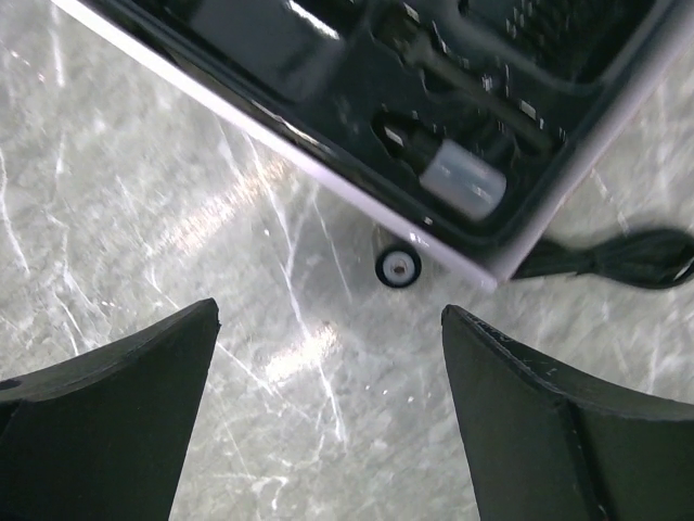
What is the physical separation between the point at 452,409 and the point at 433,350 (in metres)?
0.040

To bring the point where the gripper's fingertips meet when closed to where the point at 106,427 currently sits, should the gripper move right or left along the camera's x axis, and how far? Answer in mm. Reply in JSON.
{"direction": "left", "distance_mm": 41}

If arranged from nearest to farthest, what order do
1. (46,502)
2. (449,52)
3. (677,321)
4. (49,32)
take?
(46,502) < (449,52) < (49,32) < (677,321)

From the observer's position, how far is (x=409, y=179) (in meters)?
0.168

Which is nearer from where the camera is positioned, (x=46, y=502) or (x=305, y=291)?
(x=46, y=502)

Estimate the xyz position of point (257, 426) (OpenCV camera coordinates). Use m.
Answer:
(-0.053, 0.097, 0.253)

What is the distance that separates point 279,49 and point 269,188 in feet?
0.251

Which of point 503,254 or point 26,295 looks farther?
point 26,295

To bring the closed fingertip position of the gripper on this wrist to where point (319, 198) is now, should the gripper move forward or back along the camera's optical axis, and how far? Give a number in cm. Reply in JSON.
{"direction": "forward", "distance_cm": 7.5}

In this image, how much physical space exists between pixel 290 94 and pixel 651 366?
0.804ft

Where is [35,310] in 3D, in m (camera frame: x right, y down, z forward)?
(-0.177, 0.027, 0.240)

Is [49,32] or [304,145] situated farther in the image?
[49,32]

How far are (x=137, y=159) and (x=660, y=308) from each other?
0.296 metres

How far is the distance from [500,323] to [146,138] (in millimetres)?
215

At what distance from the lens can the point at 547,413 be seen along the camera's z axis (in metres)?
0.074

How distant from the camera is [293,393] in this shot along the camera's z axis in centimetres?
24.8

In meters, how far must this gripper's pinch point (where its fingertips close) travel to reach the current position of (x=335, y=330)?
0.092

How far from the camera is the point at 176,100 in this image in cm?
21.5

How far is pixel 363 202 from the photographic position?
16.4 cm

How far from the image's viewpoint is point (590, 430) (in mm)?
61

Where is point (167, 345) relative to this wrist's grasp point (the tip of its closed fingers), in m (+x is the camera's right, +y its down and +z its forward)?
(-0.040, 0.004, -0.039)

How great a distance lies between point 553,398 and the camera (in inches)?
2.86

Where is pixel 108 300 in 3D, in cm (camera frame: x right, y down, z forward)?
(-13.3, 2.1, 23.8)

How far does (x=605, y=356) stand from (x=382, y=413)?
13.2 cm

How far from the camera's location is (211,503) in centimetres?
26.5

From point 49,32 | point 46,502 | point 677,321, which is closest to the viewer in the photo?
point 46,502

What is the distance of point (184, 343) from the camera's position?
0.122 metres
